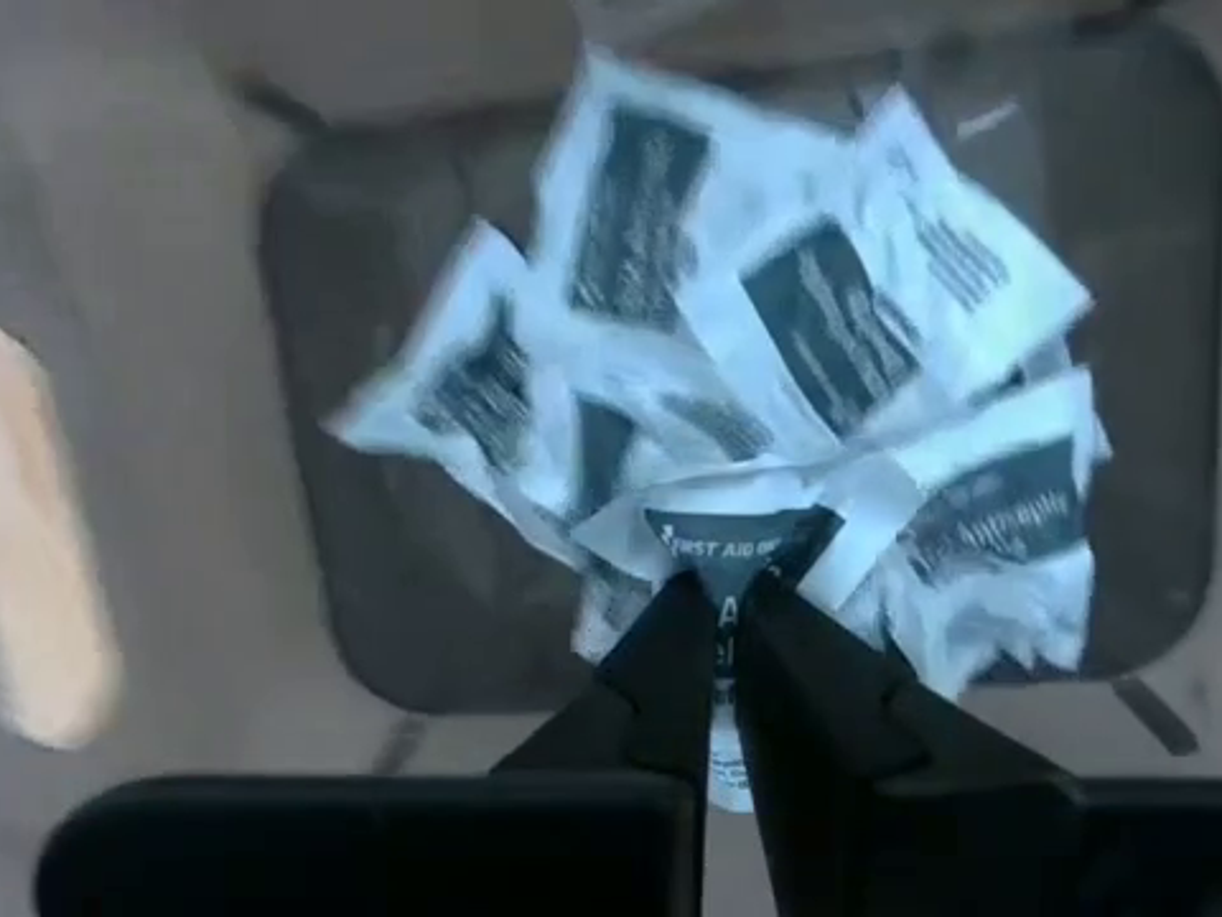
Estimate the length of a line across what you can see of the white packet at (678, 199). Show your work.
True span ≈ 4.6 cm
Edges: (623, 353), (718, 90)
Span in pixels = √((718 − 623)² + (353 − 90)²) = 280 px
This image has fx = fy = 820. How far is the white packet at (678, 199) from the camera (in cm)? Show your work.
Depth = focal length × true span ÷ span in pixels = 820 × 4.6 ÷ 280 = 13.5 cm
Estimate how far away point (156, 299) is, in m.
0.16
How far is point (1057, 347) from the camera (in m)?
0.14
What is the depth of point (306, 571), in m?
0.17
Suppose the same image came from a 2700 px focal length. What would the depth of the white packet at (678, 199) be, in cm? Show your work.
Depth = focal length × true span ÷ span in pixels = 2700 × 4.6 ÷ 280 = 44.4 cm
